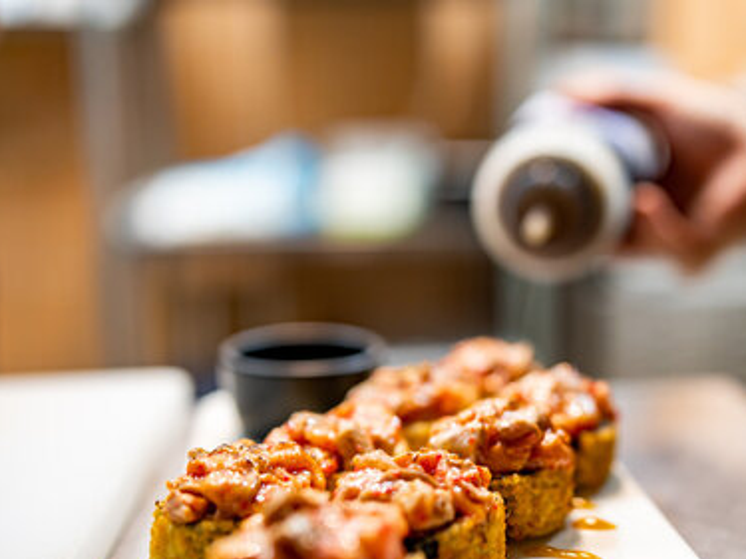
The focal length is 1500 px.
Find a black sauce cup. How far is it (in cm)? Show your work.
Location: (293, 369)
Edges: (221, 386), (384, 347)
Apparent size = √((384 - 221)² + (386 - 347)²) = 168 px
Physical size ≈ 5.5 cm
Depth = focal length · physical size / apparent size = 1500 · 5.5 / 168 = 49.1 cm
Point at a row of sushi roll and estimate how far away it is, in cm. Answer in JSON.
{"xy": [380, 506], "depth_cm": 36.3}
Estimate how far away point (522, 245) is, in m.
0.509
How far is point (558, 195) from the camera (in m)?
0.499
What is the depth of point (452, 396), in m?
0.454
